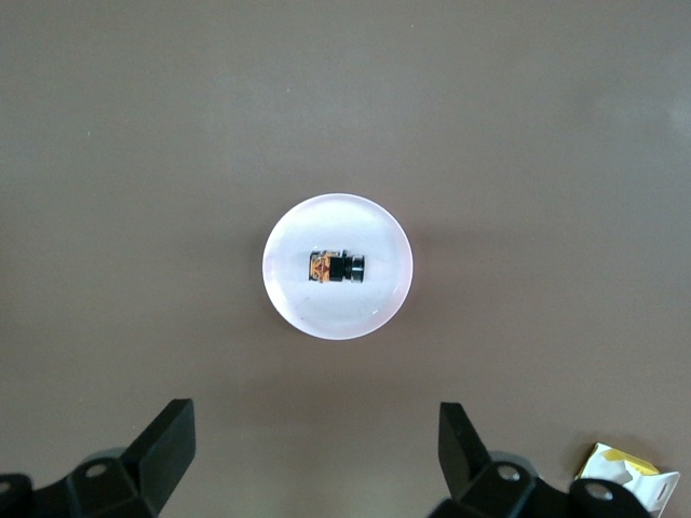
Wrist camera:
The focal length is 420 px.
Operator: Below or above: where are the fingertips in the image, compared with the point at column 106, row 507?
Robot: above
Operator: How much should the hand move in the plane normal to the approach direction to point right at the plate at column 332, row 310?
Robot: 0.007 meters to the left and 0.048 meters down
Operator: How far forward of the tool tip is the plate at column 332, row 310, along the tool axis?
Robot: 0.377 meters
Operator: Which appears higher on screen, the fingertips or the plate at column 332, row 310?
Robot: the plate at column 332, row 310
